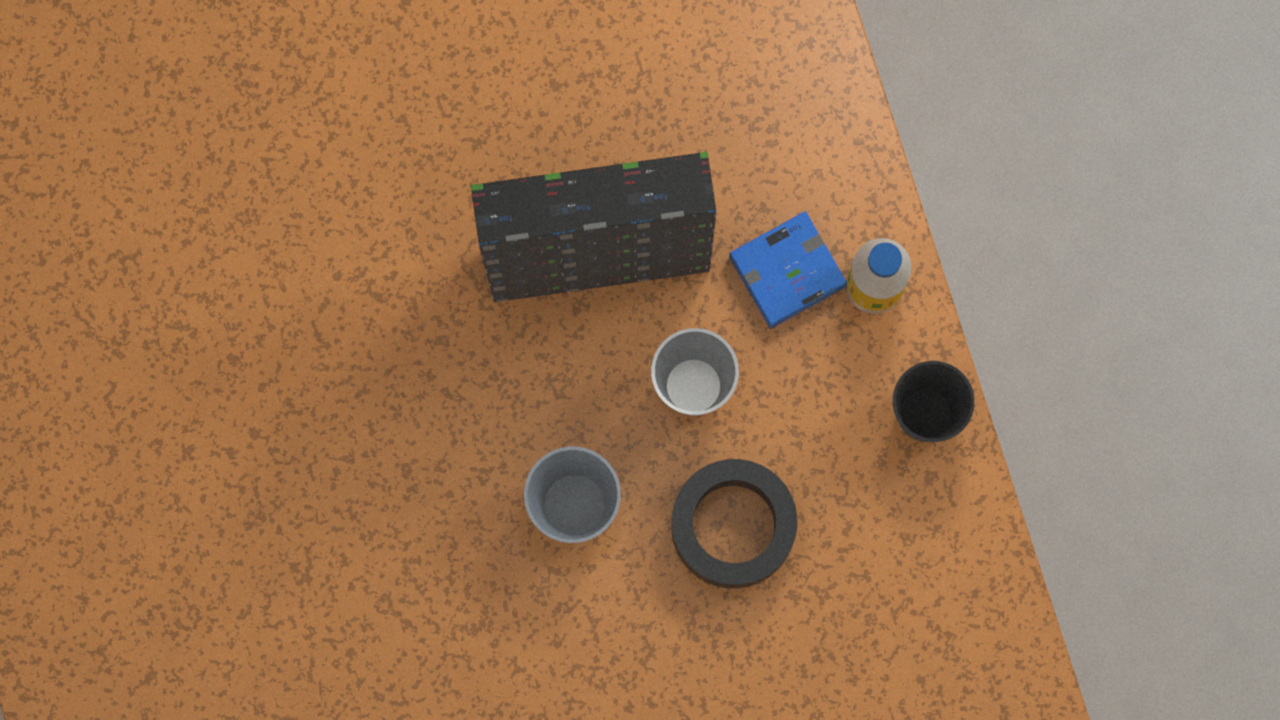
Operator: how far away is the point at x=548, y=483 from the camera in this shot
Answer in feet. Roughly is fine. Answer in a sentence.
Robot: The distance from the camera to the point at x=548, y=483 comes out to 10 feet.
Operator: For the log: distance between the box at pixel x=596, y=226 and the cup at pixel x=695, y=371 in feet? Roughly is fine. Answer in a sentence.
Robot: The distance from the box at pixel x=596, y=226 to the cup at pixel x=695, y=371 is 1 foot.
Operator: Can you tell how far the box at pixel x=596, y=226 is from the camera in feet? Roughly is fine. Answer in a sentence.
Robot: The scene depth at the box at pixel x=596, y=226 is 9 feet.
